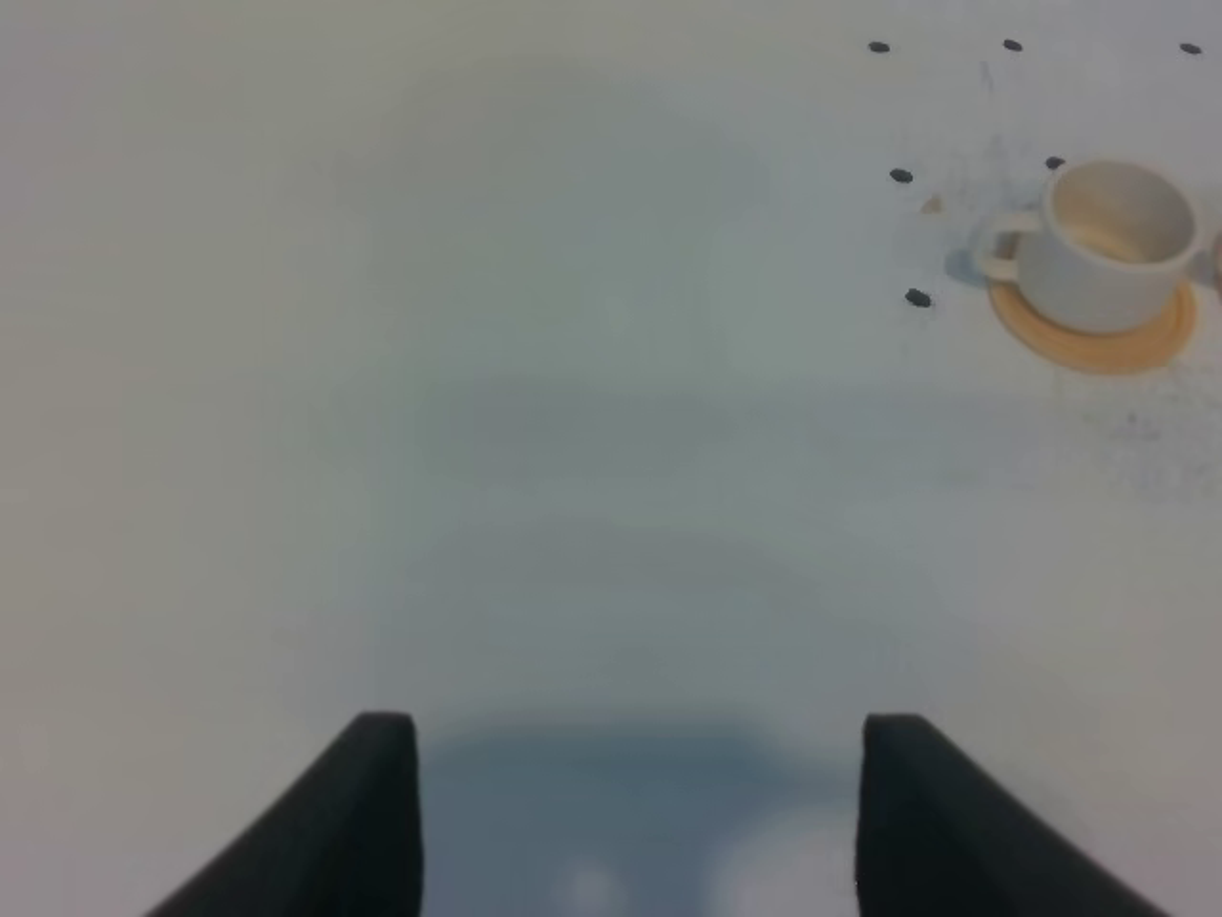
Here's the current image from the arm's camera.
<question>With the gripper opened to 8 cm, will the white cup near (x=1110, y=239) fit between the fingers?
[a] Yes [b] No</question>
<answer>[a]</answer>
